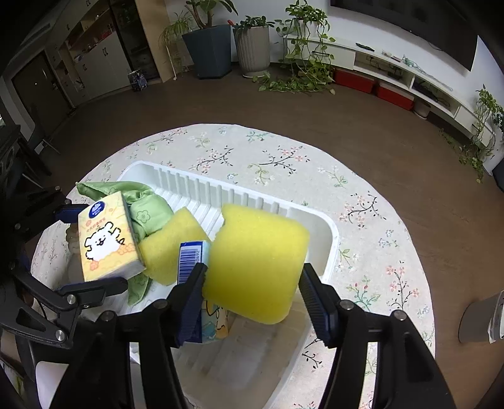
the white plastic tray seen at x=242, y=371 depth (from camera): 13.2cm
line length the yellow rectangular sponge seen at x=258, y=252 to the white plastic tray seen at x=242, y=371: 12.1cm
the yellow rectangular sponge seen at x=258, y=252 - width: 5.5cm
